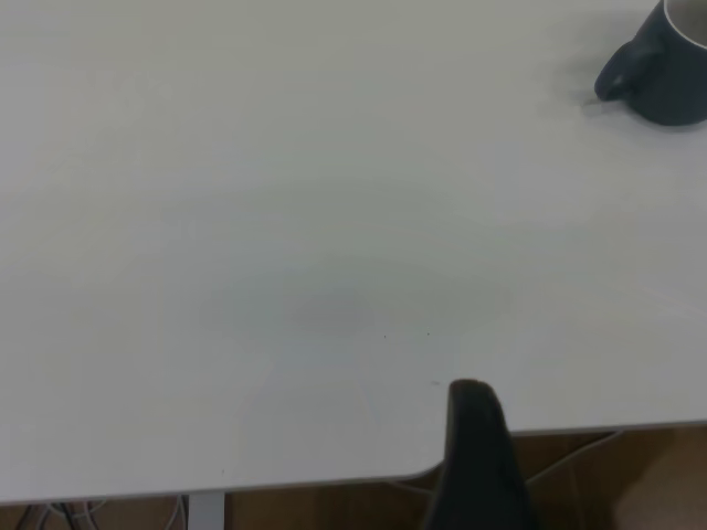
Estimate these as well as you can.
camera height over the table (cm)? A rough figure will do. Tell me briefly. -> It's 46 cm up.
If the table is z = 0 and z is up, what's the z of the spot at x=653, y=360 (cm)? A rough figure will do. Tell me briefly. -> Its height is 0 cm.
